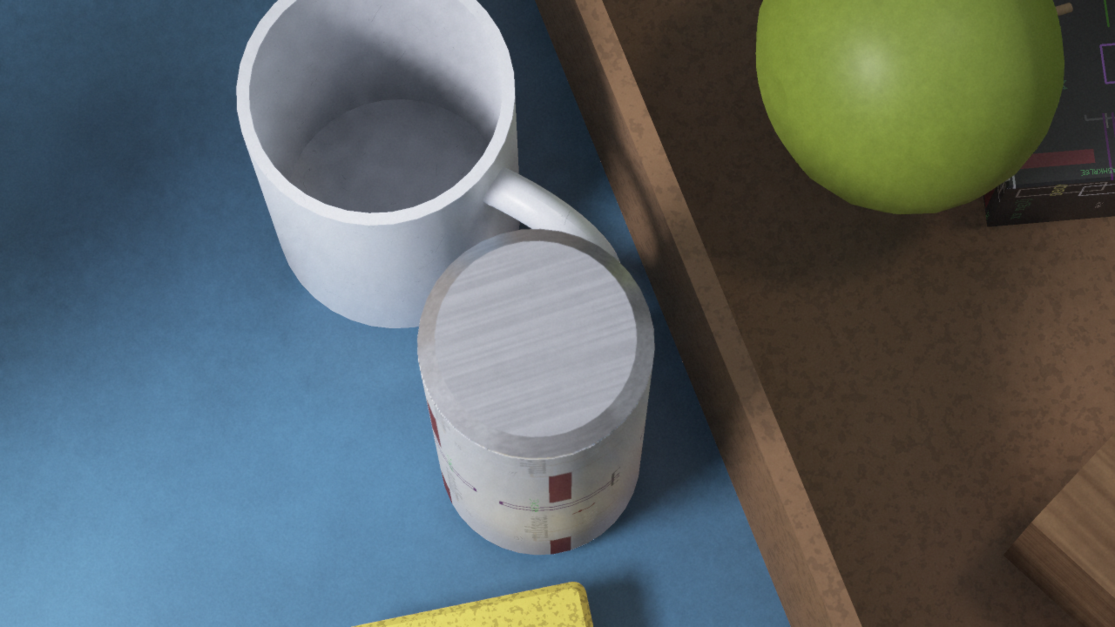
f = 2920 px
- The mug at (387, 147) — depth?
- Close to 31.4 inches.
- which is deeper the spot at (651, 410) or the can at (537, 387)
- The spot at (651, 410) is further away.
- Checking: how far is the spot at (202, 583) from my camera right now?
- About 30.4 inches.
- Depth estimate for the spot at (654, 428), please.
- 30.8 inches, roughly.
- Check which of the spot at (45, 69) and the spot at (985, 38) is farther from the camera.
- That would be the spot at (45, 69).
